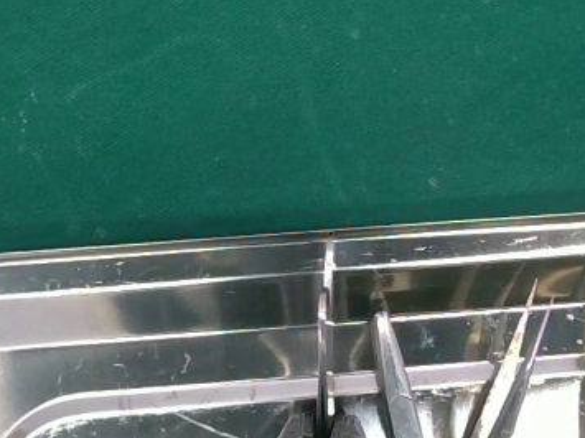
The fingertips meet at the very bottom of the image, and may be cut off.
the depth at the green cloth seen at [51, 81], in centimeters? Digits only. 13.8
How far does the tray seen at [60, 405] sit to either side of the jaws, in centimeters? Digits only. Count left as positive. +6.3
Which side of the fingers is the green cloth on, and how far over, in centimeters? Digits only. Positive means left. +6.0
